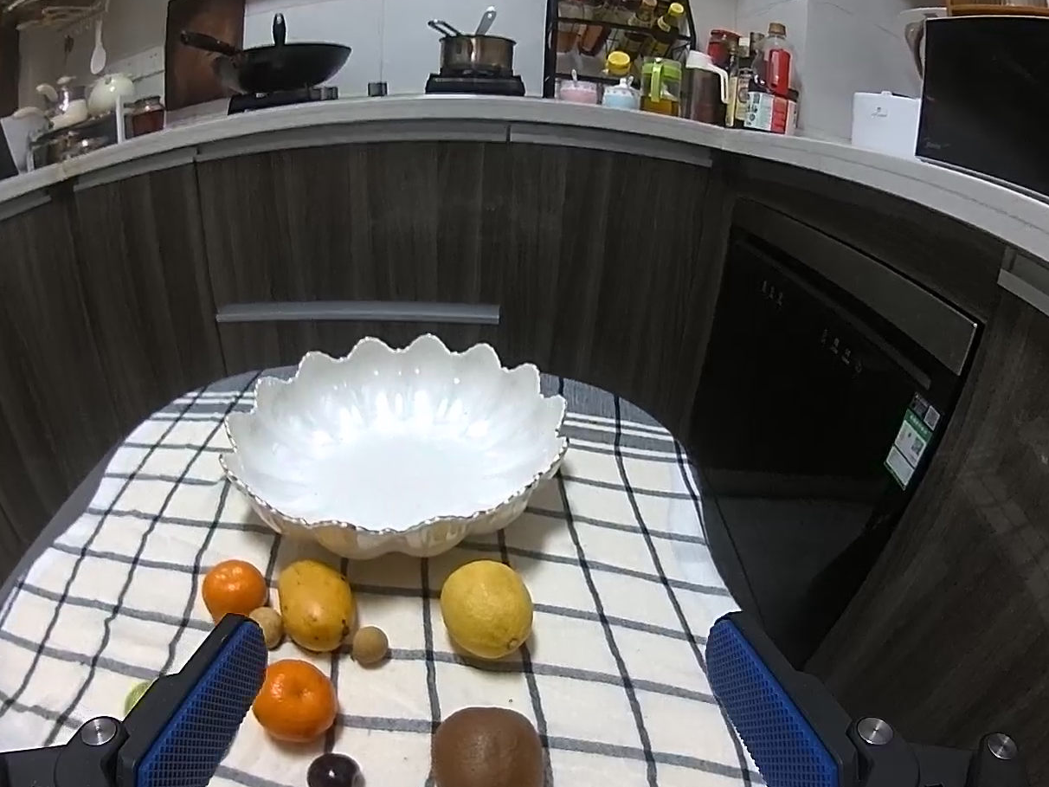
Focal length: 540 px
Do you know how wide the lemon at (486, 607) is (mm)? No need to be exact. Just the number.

53

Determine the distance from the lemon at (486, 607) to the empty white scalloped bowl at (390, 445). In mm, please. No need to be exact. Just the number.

239

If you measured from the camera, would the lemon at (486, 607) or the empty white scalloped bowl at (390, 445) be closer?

lemon

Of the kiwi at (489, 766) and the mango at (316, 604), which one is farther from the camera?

mango

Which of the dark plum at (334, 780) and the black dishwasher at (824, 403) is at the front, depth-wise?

dark plum

